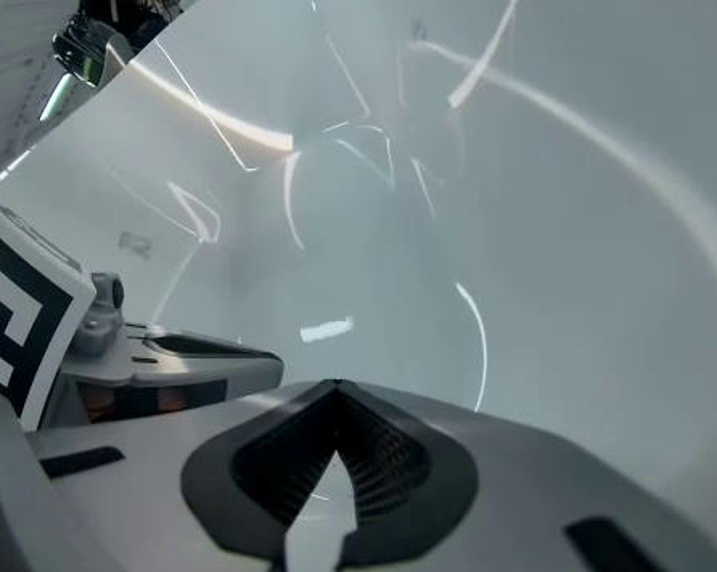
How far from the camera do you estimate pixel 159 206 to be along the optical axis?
1.189 feet

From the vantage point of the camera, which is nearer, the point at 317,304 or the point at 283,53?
the point at 317,304

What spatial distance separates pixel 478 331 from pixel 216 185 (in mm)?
622

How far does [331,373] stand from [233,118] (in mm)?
711

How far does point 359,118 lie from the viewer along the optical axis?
19.05 inches

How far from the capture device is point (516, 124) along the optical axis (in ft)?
0.454

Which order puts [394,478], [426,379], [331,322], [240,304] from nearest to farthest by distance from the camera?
[394,478] < [426,379] < [331,322] < [240,304]

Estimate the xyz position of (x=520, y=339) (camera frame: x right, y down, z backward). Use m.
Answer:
(0.144, 0.049, -0.198)

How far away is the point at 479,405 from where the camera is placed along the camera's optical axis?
208 millimetres

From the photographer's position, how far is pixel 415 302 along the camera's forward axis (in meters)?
0.282

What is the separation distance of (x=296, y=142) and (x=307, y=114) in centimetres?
8.3

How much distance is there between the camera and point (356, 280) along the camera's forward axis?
331mm

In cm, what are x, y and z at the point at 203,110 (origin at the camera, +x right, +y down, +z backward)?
(-43.4, -49.8, -50.4)

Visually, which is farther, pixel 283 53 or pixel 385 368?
pixel 283 53

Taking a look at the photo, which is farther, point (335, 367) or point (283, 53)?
point (283, 53)

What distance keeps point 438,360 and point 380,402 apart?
0.178m

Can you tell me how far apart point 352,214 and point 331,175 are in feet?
0.455

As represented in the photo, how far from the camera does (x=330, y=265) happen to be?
36.1 centimetres

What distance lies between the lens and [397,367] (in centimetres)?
26.1

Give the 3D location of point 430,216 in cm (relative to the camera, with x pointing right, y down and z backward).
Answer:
(9.5, -9.0, -30.5)

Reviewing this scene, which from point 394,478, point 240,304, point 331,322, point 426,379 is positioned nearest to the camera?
point 394,478

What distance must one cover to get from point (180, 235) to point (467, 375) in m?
0.502

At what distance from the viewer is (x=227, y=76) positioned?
0.469 metres
